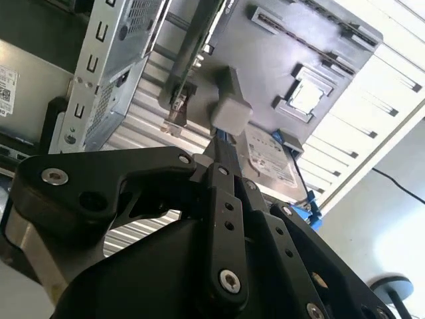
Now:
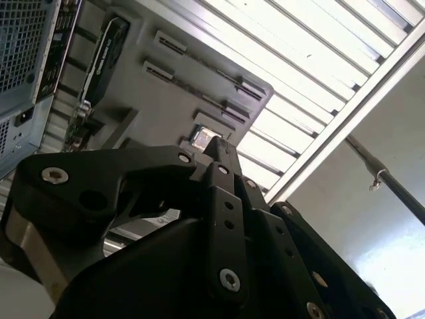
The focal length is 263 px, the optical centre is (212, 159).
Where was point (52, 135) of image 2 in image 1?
[139, 104]
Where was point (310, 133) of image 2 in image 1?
[412, 85]
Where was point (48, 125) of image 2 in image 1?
[137, 92]
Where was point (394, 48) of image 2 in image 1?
out of view
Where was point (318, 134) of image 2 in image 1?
[421, 87]
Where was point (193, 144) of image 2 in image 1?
[291, 103]
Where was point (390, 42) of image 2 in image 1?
out of view
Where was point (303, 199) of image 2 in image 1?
hidden
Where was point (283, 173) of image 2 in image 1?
[376, 134]
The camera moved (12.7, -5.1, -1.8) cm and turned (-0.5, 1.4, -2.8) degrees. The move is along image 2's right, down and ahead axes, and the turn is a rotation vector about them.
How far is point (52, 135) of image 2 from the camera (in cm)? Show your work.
Same point in image 1: (139, 104)
Lens distortion: small
With the camera's turn undone = (139, 104) rotated by (0.5, -1.4, 2.8) degrees = (135, 98)
Shift in x = 135 - 52 = 83 px
Pixels from centre = 135 - 212 = -77 px
Depth = (focal length * move right - pixels from centre * move ahead) / shift = (263 * 12.7 - (-77) * (-1.8)) / 83 = (3340.1 - 138.6) / 83 = 3201.5 / 83 = 38.6 cm
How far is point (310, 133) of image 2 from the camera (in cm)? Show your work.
Same point in image 1: (412, 85)
Lens distortion: small
With the camera's turn undone = (412, 85) rotated by (0.5, -1.4, 2.8) degrees = (406, 93)
Shift in x = 406 - 310 = 96 px
Pixels from centre = 406 - 212 = 194 px
Depth = (focal length * move right - pixels from centre * move ahead) / shift = (263 * 12.7 - 194 * (-1.8)) / 96 = (3340.1 - (-349.2)) / 96 = 3689.3 / 96 = 38.4 cm
